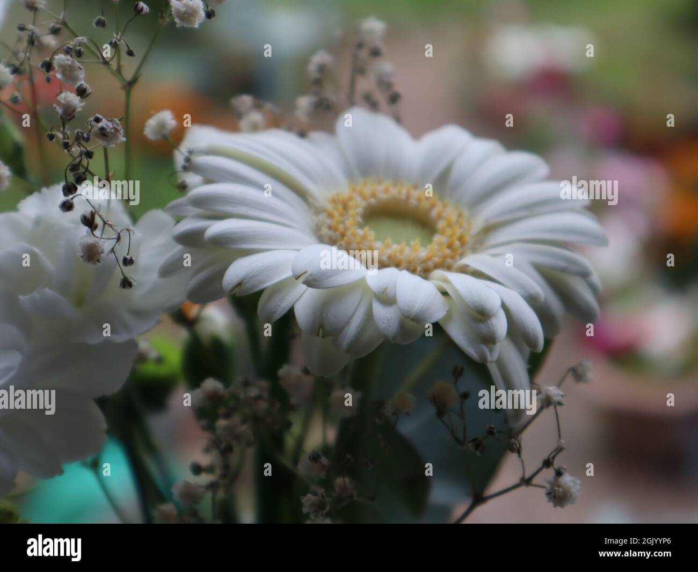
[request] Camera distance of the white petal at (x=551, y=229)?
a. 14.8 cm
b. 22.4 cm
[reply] b
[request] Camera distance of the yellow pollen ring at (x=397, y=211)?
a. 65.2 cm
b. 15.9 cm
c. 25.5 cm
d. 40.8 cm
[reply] c
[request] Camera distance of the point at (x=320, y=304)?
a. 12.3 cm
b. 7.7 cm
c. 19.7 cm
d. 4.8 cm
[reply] c
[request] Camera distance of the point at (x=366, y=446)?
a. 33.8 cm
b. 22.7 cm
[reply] b
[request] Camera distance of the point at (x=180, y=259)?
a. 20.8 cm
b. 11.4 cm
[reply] a
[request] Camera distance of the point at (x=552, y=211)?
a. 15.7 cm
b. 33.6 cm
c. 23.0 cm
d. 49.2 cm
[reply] c
